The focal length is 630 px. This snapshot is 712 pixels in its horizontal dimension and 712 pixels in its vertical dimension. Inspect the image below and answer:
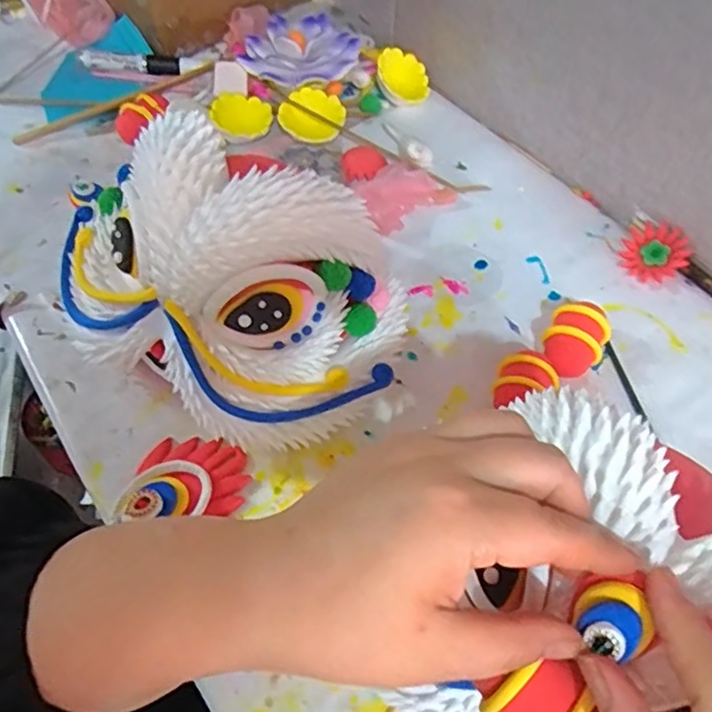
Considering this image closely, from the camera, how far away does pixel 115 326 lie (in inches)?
14.61

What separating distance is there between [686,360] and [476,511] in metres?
0.33

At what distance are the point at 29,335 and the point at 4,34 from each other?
0.39 metres

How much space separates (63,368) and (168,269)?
0.13 meters

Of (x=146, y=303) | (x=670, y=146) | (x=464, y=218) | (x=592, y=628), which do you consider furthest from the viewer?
(x=464, y=218)

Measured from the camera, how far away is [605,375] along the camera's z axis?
0.43 meters

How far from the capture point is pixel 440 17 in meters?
0.57

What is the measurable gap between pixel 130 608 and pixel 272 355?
0.592ft

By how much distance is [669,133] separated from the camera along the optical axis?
443 millimetres

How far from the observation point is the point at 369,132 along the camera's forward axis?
56.9 centimetres

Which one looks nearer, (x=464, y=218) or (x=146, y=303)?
(x=146, y=303)

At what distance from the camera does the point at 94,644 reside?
199mm

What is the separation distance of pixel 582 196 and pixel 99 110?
431 millimetres

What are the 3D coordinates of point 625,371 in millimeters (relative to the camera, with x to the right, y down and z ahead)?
(187, 11, 435)

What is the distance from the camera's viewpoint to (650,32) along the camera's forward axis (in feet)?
1.38

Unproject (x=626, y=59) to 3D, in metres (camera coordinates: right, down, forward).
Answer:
(0.191, -0.210, 0.444)

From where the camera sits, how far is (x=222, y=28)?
2.069 ft

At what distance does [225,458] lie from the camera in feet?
1.27

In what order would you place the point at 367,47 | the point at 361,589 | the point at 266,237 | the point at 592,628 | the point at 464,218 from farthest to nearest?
the point at 367,47, the point at 464,218, the point at 266,237, the point at 592,628, the point at 361,589

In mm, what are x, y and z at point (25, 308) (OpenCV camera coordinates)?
(-236, -34, 447)

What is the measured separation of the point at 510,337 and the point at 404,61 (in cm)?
30.2

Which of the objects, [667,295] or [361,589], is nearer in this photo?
[361,589]

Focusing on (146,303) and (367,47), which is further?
(367,47)
